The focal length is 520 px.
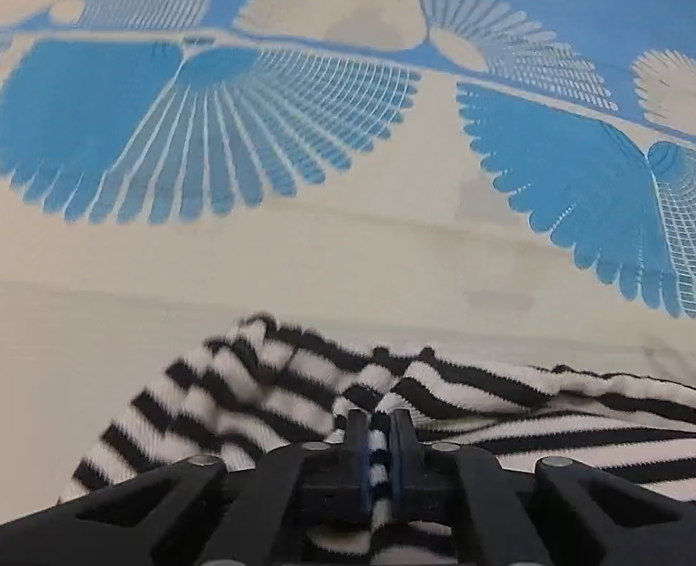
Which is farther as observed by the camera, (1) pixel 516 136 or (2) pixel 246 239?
(1) pixel 516 136

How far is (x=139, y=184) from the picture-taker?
19.5 cm

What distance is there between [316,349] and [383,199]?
0.255ft

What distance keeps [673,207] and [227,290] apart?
22.7 cm

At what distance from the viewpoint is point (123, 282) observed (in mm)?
170

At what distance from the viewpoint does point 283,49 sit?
256 mm

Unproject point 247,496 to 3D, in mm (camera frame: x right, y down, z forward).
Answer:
(-18, 36, 81)

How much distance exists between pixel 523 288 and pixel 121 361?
0.486 feet

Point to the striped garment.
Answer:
(636, 444)

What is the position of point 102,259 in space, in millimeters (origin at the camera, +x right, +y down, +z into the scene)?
(-91, -9, 174)

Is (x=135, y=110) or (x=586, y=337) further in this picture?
(x=135, y=110)

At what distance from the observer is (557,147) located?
0.24 m

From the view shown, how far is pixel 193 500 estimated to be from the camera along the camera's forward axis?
7.9 centimetres

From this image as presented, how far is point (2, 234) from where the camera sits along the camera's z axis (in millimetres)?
174

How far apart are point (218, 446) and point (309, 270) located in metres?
0.07

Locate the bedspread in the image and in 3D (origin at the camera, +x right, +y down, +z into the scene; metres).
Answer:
[324, 264], at (-0.009, -0.007, 0.184)

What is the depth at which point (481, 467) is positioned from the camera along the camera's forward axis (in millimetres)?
94

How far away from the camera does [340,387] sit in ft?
0.49

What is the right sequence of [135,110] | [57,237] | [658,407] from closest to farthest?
[658,407] < [57,237] < [135,110]
